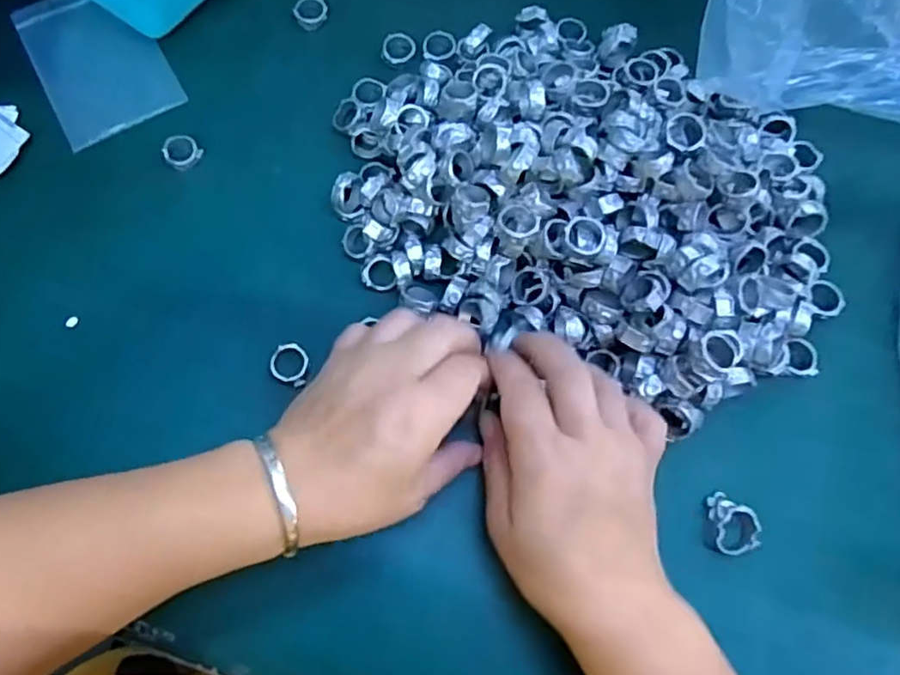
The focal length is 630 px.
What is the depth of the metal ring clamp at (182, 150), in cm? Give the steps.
Endpoints: (160, 152), (204, 152)
Real span: about 2.7 cm
Span in pixels = 204 - 160 = 44 px
Depth = focal length * real span / span in pixels = 630 * 2.7 / 44 = 38.7 cm
